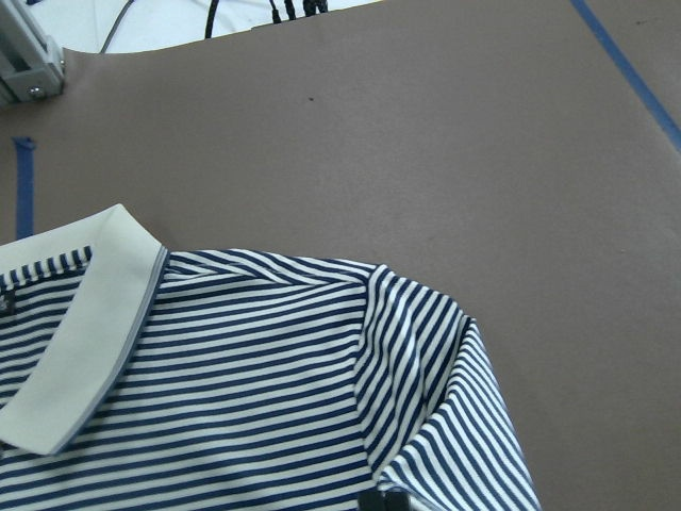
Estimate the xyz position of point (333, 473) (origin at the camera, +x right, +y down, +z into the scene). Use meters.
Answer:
(-0.004, 0.100, 0.224)

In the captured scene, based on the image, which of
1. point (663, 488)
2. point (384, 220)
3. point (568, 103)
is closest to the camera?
point (663, 488)

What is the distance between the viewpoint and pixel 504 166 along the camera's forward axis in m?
0.303

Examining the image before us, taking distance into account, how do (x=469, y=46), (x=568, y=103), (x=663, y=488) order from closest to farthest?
(x=663, y=488) < (x=568, y=103) < (x=469, y=46)

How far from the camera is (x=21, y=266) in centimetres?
27.0

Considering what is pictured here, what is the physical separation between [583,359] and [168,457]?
0.208 metres

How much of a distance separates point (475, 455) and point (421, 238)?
0.133 meters

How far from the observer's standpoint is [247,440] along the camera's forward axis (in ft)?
0.760

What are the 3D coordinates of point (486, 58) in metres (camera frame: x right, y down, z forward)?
(0.101, -0.137, 0.344)

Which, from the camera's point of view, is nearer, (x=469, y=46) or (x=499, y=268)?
(x=499, y=268)

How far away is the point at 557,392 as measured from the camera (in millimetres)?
242

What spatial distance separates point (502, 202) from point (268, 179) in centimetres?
14.1

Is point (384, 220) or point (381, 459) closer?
point (381, 459)

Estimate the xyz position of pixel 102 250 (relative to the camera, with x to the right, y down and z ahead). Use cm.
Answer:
(-13.0, -0.2, 26.7)

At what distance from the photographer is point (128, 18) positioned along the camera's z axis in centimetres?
52.5

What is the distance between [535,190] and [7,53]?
327mm

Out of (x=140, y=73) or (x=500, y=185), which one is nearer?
(x=500, y=185)

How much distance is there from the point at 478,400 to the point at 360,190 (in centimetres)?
14.8

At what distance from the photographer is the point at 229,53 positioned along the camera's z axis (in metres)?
0.349

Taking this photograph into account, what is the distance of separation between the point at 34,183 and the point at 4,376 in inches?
4.74

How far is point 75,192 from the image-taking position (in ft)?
0.984

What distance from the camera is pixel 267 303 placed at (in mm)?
263

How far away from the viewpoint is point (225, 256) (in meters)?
0.270
